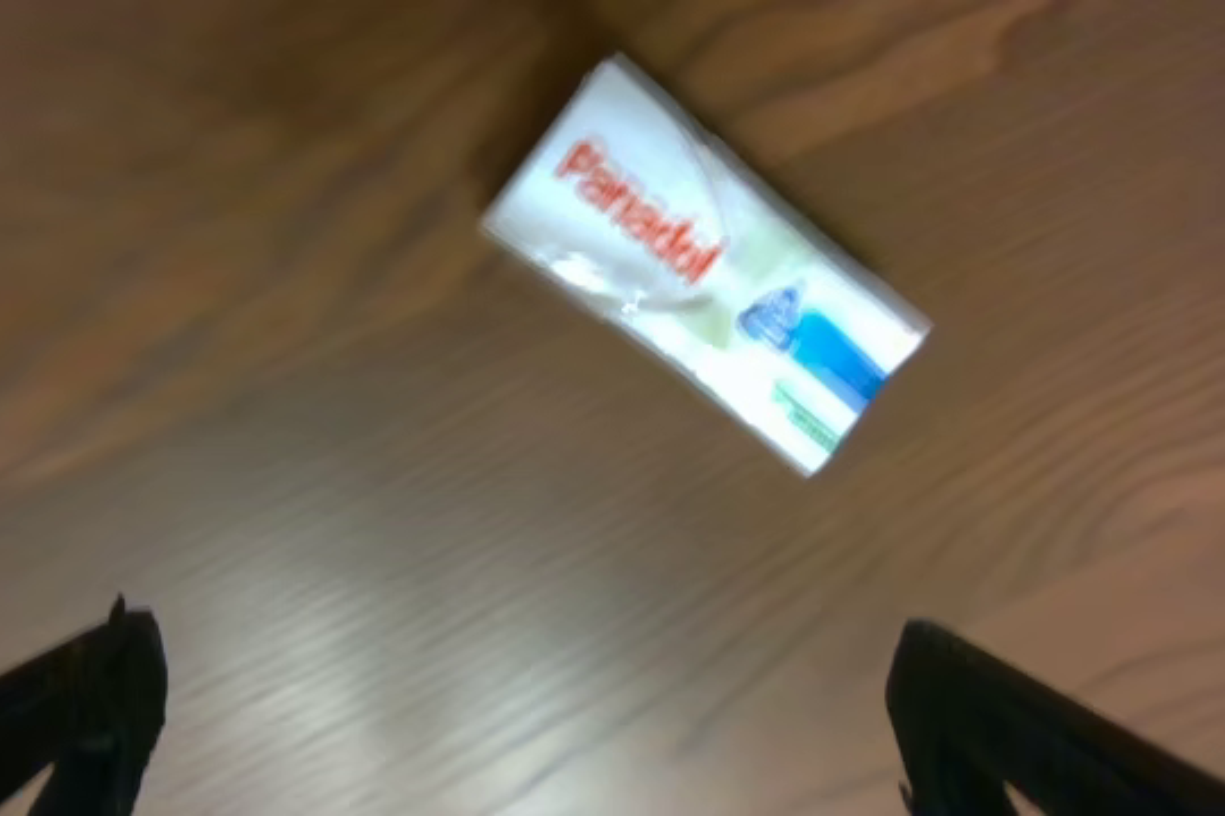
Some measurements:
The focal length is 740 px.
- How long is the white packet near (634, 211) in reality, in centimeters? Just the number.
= 11.5
